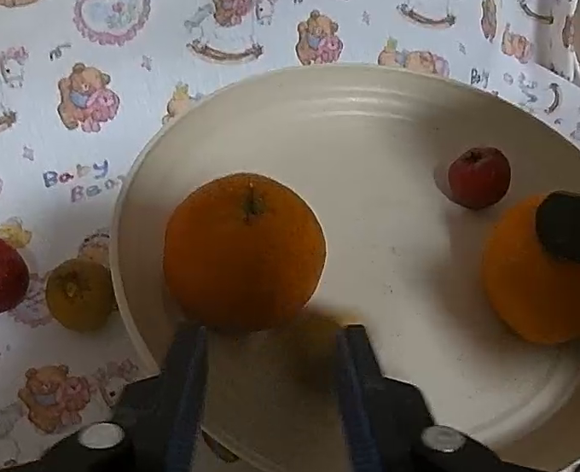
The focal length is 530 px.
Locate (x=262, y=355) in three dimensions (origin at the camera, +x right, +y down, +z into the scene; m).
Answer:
(-0.008, 0.036, 0.157)

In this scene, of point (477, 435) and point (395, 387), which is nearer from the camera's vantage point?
point (395, 387)

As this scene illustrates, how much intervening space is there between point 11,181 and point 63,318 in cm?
9.1

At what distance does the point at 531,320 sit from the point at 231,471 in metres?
0.102

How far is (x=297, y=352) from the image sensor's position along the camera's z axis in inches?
6.28

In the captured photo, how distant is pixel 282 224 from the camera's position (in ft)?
0.489

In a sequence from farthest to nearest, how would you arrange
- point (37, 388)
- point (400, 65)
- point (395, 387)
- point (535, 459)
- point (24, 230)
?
point (400, 65), point (24, 230), point (37, 388), point (535, 459), point (395, 387)

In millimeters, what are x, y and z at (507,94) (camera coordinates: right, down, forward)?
(156, -99, 342)

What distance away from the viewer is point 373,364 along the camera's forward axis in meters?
0.103

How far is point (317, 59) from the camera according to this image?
0.286m

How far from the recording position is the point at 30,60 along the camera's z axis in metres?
0.207

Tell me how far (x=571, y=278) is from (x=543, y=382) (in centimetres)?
3.9

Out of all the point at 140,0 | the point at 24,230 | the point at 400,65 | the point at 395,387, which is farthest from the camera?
the point at 400,65

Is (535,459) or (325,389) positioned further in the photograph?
(325,389)

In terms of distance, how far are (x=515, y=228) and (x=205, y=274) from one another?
0.324 feet

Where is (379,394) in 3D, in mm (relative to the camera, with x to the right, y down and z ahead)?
(17, 29, 93)

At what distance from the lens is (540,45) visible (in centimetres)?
36.5

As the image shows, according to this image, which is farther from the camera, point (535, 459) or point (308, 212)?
point (308, 212)

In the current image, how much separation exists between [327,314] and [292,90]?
0.352 feet

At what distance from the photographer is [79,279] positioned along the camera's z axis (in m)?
0.155

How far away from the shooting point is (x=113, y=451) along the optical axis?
73 mm

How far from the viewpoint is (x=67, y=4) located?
0.200 m
